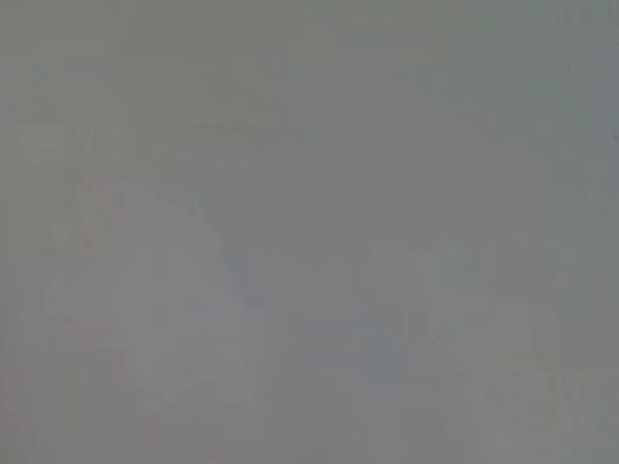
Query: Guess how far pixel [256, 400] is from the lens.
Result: 0.303 metres
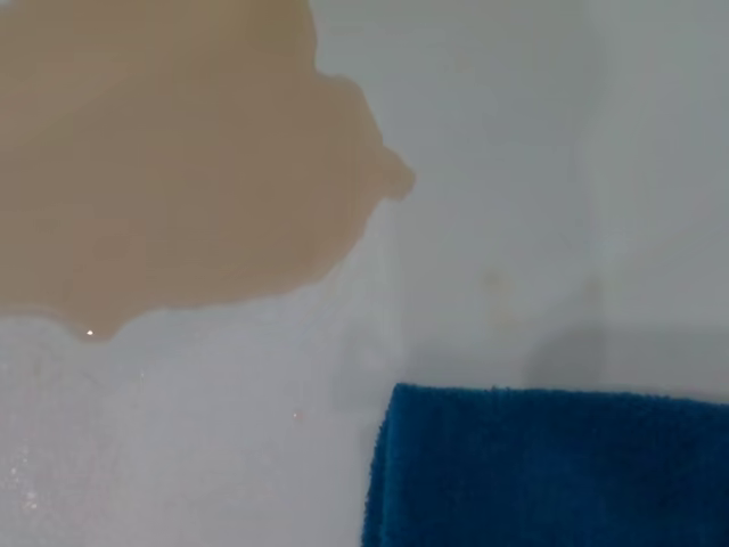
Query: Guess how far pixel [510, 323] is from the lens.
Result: 0.209 metres
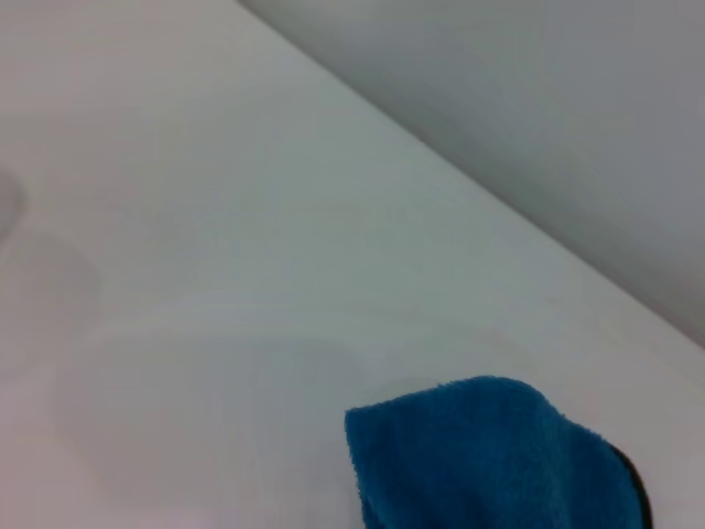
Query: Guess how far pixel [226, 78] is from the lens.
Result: 0.377 metres
